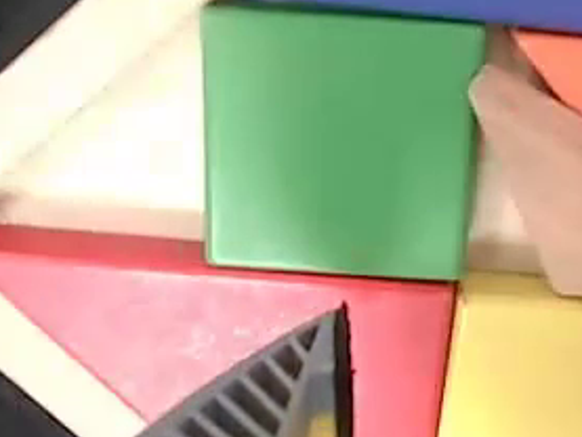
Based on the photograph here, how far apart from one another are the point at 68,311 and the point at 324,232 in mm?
37

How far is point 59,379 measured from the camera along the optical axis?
0.140 m

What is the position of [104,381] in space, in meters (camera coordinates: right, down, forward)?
(-0.026, 0.023, 0.140)

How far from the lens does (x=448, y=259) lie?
0.127 m

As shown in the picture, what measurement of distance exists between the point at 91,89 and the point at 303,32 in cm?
2.7

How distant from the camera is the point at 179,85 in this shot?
12.3cm

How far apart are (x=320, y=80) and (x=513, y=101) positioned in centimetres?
2.4

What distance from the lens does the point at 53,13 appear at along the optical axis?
0.400 feet

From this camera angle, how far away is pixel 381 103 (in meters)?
0.120

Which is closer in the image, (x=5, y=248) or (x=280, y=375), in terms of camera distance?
(x=280, y=375)

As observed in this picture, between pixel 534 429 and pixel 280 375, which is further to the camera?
pixel 534 429

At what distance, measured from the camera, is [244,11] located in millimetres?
116

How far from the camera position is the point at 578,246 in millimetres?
126

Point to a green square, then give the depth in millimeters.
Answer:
(339, 137), 122 millimeters

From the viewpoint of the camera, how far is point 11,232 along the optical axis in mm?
134

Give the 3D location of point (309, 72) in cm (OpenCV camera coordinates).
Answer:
(0.2, -1.8, 11.9)

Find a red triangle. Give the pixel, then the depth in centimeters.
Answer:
(232, 333), 13.5 centimeters

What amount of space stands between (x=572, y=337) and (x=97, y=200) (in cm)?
6.7
